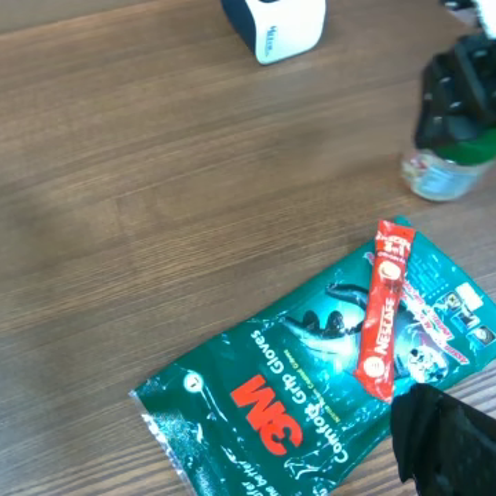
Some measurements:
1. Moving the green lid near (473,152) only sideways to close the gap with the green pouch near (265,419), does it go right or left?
Left.
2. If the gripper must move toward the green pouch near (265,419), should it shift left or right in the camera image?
Right.
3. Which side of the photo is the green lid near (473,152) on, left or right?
Right.
